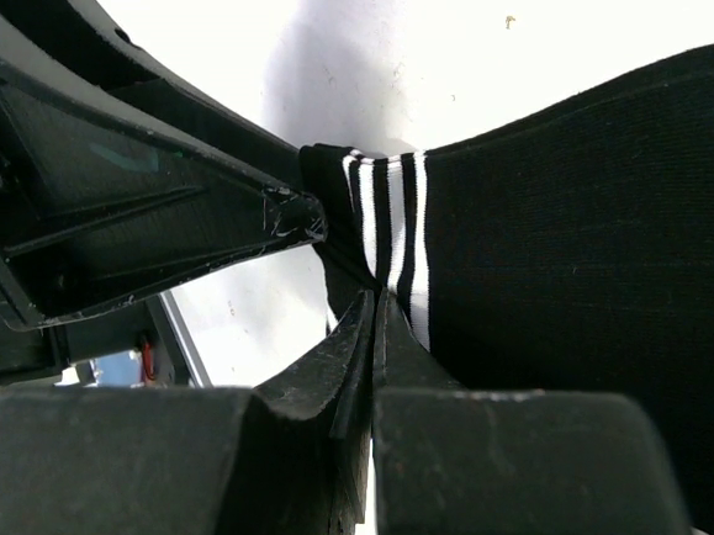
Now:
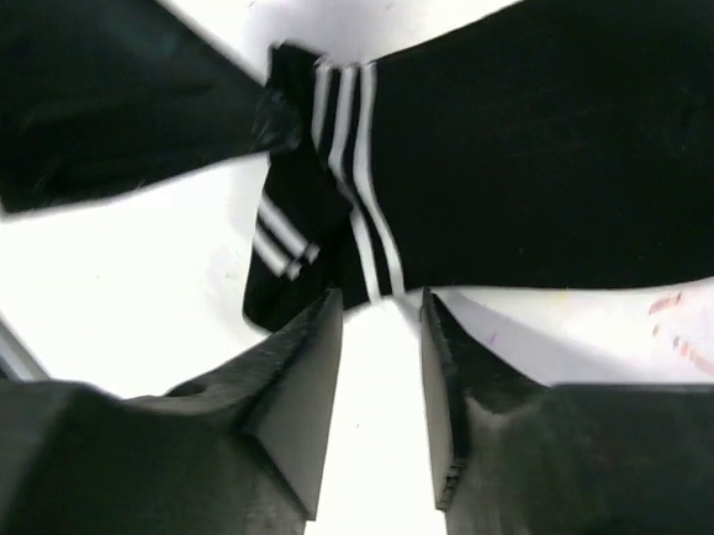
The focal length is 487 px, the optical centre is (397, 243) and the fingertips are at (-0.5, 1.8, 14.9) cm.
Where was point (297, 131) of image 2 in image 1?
[320, 224]
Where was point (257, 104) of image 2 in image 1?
[262, 201]
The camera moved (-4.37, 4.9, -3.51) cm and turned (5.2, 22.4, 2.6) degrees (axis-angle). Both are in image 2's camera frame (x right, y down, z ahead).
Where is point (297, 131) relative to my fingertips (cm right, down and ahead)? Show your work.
Match in image 1: (320, 224)
Lens distortion: small
Corrected for the turn = (320, 224) rotated by (-5.2, -22.4, -2.6) degrees = (100, 278)
Disparity in x = 100 - 297 = -197 px
Pixels from centre = 100 - 397 = -297 px
Depth = (focal length · move right - pixels from centre · move ahead) / disparity = (487 · (-4.37) - (-297) · (-3.51)) / (-197) = (-2128.19 - 1042.47) / (-197) = -3170.66 / (-197) = 16.1 cm
Right of the camera = (x - centre x) · depth / focal length = (297 - 397) · 16.1 / 487 = -3.3 cm
Down from the camera = (y - centre y) · depth / focal length = (131 - 243) · 16.1 / 487 = -3.7 cm
Offset = (right, down, depth) - fingertips = (-3.3, -3.7, 16.1) - (-0.5, 1.8, 14.9) = (-2.8, -5.5, 1.2) cm
Between the fingers? no
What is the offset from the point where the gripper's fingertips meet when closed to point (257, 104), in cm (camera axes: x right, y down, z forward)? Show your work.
Match in image 1: (262, 201)
Lens distortion: small
Corrected for the turn = (262, 201) rotated by (-5.2, -22.4, -2.6) degrees = (18, 254)
Disparity in x = 18 - 257 = -239 px
Pixels from centre = 18 - 397 = -379 px
Depth = (focal length · move right - pixels from centre · move ahead) / disparity = (487 · (-4.37) - (-379) · (-3.51)) / (-239) = (-2128.19 - 1330.29) / (-239) = -3458.48 / (-239) = 14.5 cm
Right of the camera = (x - centre x) · depth / focal length = (257 - 397) · 14.5 / 487 = -4.2 cm
Down from the camera = (y - centre y) · depth / focal length = (104 - 243) · 14.5 / 487 = -4.1 cm
Offset = (right, down, depth) - fingertips = (-4.2, -4.1, 14.5) - (-0.5, 1.8, 14.9) = (-3.7, -5.9, -0.4) cm
Between the fingers? no
